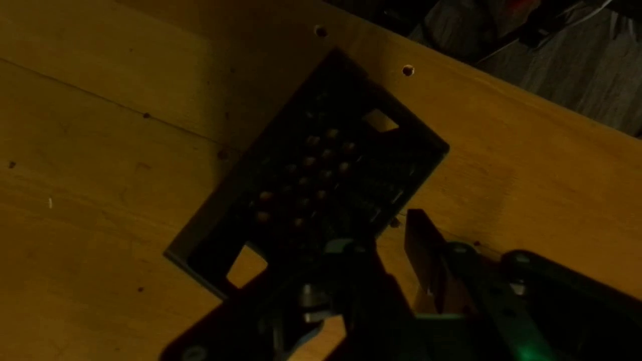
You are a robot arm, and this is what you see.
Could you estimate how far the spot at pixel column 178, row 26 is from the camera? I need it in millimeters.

That's 299 mm.

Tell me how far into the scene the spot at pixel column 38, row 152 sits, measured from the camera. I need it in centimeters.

29.8 cm from the camera.

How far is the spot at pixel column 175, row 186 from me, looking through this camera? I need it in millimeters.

307 mm from the camera.

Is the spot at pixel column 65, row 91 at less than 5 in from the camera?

no

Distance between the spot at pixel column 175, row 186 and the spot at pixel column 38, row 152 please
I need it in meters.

The distance is about 0.111 m.

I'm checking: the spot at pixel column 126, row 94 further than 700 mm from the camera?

no

